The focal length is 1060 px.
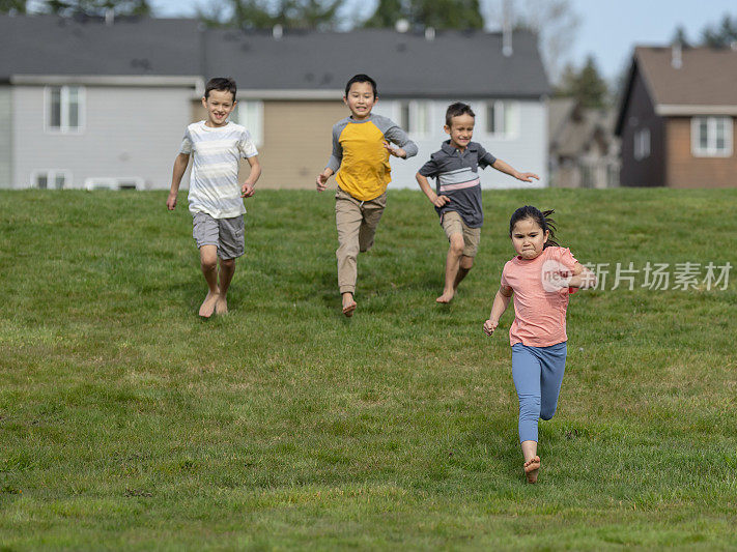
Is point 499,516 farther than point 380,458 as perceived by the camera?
No

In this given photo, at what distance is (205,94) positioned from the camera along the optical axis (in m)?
10.3

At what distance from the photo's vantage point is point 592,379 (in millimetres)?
9249

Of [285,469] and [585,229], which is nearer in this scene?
[285,469]

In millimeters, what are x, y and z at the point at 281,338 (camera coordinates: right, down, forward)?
(-846, 604, 10288)

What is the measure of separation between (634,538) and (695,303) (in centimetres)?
716

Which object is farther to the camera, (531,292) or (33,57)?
(33,57)

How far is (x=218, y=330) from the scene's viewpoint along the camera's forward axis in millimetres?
10422

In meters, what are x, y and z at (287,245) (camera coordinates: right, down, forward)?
(-1.05, -0.39, 13.79)

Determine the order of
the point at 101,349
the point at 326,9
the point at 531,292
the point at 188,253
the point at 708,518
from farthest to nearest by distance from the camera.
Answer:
the point at 326,9
the point at 188,253
the point at 101,349
the point at 531,292
the point at 708,518

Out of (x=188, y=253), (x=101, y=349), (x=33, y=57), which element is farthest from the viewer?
(x=33, y=57)

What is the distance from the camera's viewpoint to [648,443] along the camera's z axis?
7.64 m

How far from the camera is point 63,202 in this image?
15.6m

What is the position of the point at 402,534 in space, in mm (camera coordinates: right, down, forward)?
(171, 1295, 5303)

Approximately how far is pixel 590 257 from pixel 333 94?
77.1ft

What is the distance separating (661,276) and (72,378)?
734cm

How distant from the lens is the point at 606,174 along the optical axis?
7357 cm

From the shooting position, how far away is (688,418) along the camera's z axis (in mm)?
8255

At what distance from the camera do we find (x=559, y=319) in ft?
22.8

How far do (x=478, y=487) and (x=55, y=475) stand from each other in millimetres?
2695

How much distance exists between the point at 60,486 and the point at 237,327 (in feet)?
13.4

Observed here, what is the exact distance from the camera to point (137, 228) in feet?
47.2

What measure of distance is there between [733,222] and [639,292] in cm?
450
